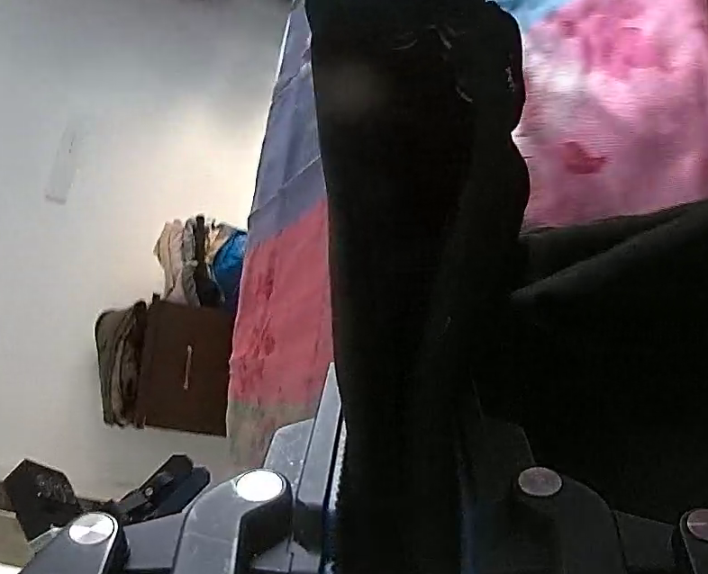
depth excess of the brown dresser seen at (183, 369) over the black pants seen at (413, 193):
6 ft
